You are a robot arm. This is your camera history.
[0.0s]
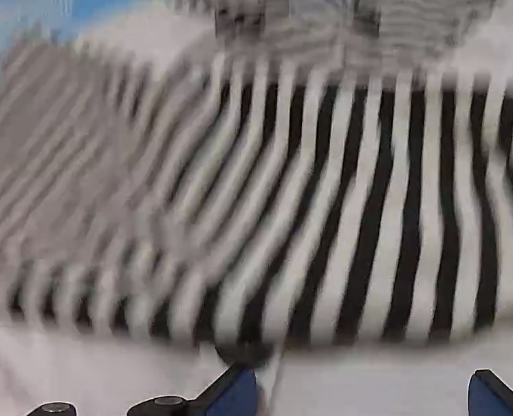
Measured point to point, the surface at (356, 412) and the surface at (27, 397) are 5.4 inches apart.
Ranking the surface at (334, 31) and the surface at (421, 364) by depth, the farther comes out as the surface at (334, 31).
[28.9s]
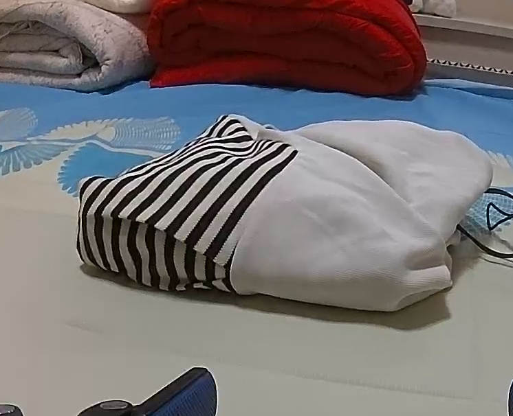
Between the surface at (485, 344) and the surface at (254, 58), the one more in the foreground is the surface at (485, 344).
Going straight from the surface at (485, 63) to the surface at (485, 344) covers 51.0 inches.
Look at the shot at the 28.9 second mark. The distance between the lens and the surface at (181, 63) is 44.1 inches.
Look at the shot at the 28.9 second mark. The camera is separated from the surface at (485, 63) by 53.8 inches.
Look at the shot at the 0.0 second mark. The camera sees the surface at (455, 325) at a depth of 7.0 inches.
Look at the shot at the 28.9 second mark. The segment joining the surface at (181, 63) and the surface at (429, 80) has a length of 22.3 inches.
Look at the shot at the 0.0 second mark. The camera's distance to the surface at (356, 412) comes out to 6.5 inches.
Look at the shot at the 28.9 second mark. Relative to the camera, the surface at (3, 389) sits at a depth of 11.3 inches.
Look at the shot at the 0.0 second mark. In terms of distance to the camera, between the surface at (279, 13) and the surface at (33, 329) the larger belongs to the surface at (279, 13).
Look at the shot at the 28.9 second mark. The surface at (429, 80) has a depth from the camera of 44.7 inches.
